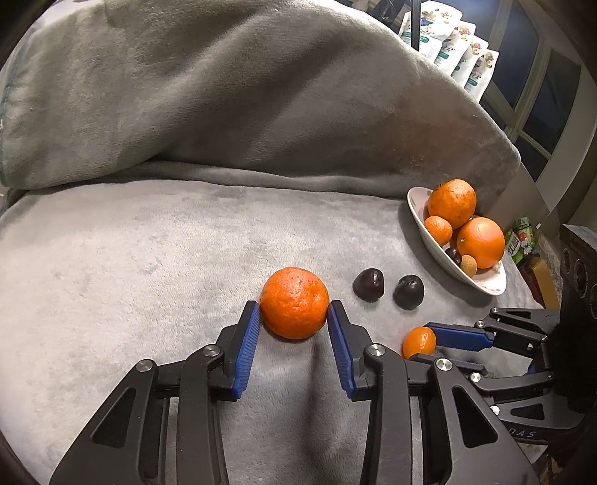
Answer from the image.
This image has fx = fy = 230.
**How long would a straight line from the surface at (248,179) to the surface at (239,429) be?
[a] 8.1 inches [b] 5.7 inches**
[a] 8.1 inches

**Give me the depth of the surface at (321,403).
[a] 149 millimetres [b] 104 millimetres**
[b] 104 millimetres

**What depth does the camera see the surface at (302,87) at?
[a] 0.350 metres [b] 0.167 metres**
[b] 0.167 metres

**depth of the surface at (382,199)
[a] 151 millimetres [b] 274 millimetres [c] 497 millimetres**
[b] 274 millimetres

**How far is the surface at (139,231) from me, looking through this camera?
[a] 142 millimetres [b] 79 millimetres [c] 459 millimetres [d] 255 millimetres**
[a] 142 millimetres

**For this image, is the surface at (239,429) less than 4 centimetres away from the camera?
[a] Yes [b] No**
[b] No

